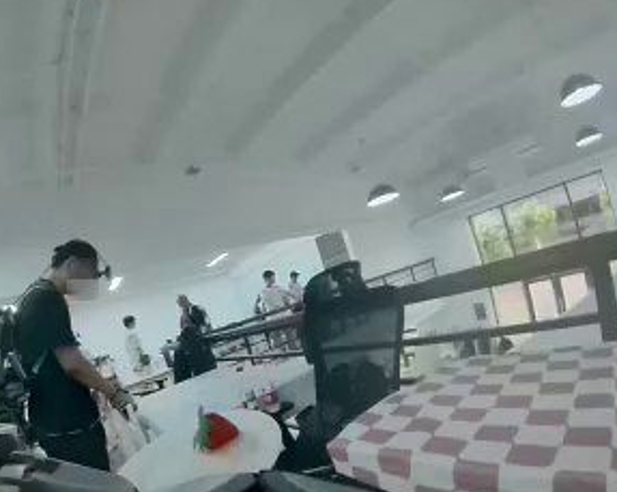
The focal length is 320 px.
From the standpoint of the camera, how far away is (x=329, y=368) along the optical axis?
144.7cm

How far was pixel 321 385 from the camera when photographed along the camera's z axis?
4.766 feet

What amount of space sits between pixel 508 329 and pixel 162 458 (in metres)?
1.243

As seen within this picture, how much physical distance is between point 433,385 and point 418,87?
16.472ft

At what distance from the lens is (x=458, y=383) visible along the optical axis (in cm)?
91.1

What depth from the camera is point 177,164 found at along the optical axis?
4.814m

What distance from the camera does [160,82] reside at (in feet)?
10.961

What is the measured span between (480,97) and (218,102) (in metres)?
4.271

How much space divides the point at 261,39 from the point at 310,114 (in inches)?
67.67

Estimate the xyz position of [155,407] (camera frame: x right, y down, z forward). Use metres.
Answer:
(-0.854, 0.884, 1.540)

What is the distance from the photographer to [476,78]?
478.7 cm

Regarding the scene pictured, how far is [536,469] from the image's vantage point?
422 millimetres

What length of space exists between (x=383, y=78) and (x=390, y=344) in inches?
175.77

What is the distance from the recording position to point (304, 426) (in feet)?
3.834

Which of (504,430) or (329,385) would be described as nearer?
(504,430)

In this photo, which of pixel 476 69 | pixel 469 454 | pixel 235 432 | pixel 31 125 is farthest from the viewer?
pixel 476 69

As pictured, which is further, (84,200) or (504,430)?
(84,200)

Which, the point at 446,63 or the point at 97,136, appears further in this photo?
the point at 446,63

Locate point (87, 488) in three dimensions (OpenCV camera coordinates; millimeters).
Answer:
(-169, 180, 169)

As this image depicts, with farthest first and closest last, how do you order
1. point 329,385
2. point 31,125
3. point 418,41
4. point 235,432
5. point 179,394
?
point 418,41 > point 31,125 > point 179,394 > point 329,385 > point 235,432

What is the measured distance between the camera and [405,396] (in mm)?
945

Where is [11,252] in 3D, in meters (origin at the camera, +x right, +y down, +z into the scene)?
(-4.197, -0.122, 3.604)

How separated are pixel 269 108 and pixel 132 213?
250.9cm
